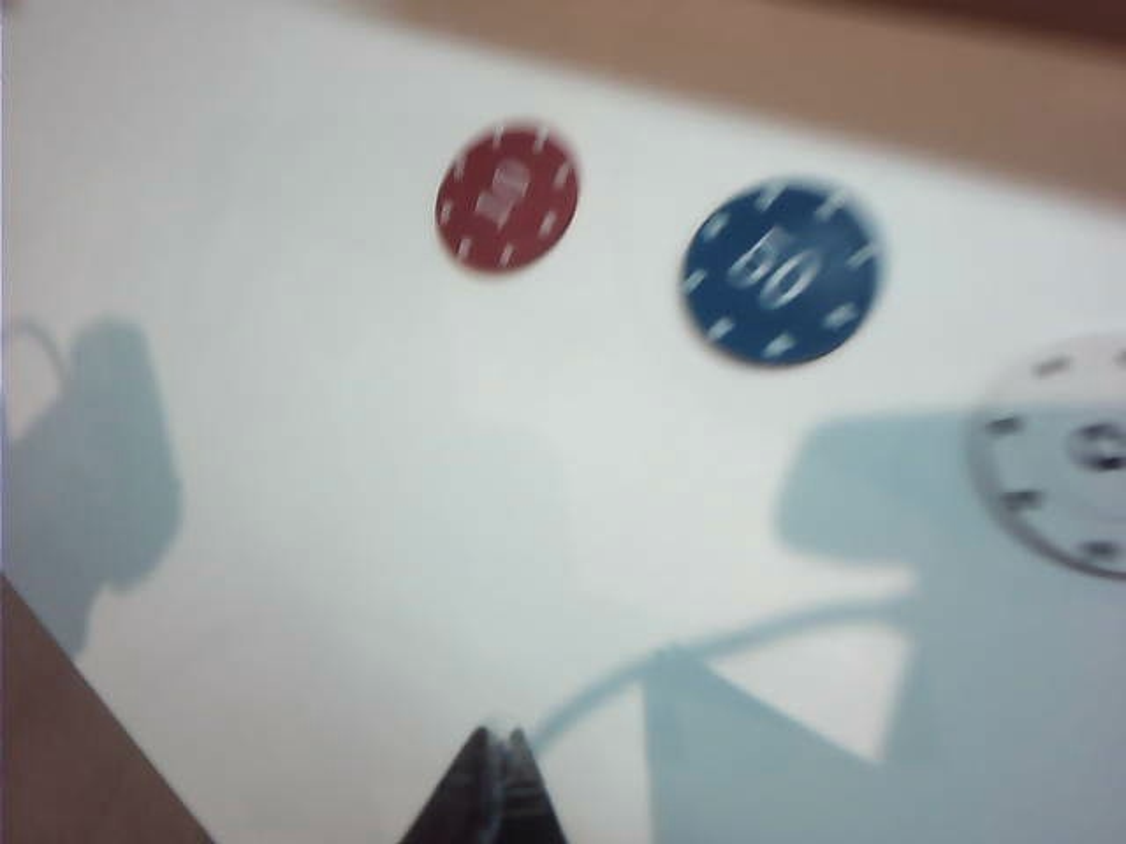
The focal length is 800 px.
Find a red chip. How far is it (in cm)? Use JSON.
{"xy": [505, 206], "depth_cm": 19.2}
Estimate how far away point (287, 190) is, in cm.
23.0
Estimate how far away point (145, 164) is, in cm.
26.3
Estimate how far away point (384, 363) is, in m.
0.20
